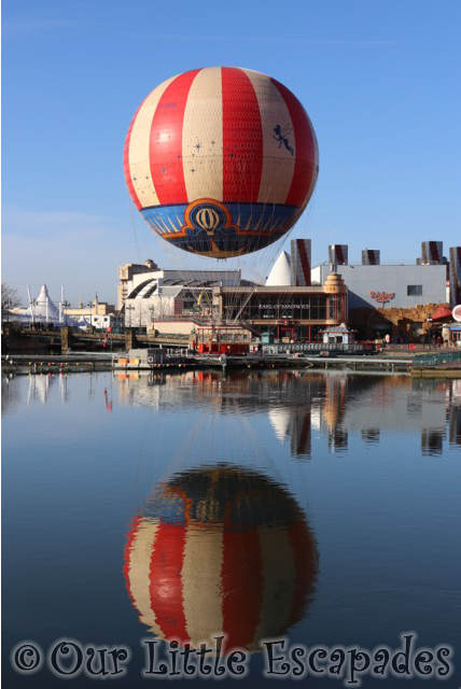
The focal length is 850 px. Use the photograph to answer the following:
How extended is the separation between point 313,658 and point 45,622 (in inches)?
218

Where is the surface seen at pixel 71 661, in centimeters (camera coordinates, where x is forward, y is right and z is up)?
(1609, -302, -603)

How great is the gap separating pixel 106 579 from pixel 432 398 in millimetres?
45785

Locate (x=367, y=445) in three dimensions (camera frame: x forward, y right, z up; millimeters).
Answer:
(39281, 6376, -4676)

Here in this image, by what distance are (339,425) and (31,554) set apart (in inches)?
1057

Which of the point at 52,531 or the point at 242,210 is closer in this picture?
the point at 52,531

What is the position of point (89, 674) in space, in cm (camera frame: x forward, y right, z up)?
(1571, -261, -613)

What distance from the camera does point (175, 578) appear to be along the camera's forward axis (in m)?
20.3

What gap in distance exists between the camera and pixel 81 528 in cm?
2417

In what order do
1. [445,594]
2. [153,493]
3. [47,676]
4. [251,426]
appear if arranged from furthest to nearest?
1. [251,426]
2. [153,493]
3. [445,594]
4. [47,676]

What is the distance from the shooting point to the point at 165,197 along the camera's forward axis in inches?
3066

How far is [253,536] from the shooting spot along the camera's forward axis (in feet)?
78.2

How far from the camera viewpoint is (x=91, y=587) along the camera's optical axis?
1934 centimetres

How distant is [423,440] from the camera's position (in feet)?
134

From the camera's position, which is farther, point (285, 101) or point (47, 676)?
point (285, 101)

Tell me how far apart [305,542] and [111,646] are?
7.78 metres

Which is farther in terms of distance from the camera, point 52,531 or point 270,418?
point 270,418

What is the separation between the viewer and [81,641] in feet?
54.7

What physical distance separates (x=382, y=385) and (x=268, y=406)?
21.0 m

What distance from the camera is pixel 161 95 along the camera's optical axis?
76.6 meters

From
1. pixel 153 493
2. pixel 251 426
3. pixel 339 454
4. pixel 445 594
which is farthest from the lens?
pixel 251 426

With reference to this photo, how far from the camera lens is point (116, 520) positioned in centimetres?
2516

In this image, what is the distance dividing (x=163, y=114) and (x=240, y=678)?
6577 centimetres
